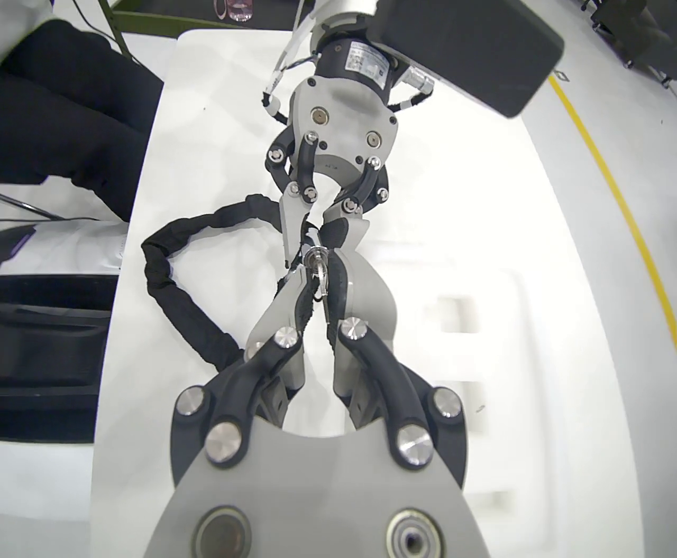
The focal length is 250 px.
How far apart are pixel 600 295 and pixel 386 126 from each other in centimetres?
147.8

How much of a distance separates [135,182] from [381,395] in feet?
1.926

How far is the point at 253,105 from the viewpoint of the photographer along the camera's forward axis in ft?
1.205

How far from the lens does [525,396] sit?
0.241 m

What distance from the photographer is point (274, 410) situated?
80 millimetres

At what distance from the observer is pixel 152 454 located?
0.750ft

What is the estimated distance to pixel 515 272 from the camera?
10.97 inches

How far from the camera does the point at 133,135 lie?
45.5 centimetres

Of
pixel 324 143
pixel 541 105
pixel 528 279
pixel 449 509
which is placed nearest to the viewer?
pixel 449 509

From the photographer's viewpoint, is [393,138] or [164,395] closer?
[393,138]

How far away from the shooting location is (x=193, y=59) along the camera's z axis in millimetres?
385

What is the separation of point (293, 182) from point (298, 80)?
339 millimetres

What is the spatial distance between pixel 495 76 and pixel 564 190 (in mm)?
1633

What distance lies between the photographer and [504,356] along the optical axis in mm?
254

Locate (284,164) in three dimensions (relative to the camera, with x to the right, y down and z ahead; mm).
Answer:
(-29, -69, 162)

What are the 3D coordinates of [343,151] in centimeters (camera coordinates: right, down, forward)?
(1.0, -8.0, 16.6)

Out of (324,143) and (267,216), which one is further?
(267,216)

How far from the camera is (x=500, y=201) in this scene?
0.356m

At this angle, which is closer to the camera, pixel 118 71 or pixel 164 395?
pixel 164 395

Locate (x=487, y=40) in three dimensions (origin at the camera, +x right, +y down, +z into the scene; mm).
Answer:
(57, -82, 81)

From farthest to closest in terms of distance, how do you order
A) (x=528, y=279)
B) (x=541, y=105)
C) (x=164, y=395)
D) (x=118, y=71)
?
1. (x=541, y=105)
2. (x=118, y=71)
3. (x=528, y=279)
4. (x=164, y=395)

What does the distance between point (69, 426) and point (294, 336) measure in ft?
2.063

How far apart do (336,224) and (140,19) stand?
0.887 meters
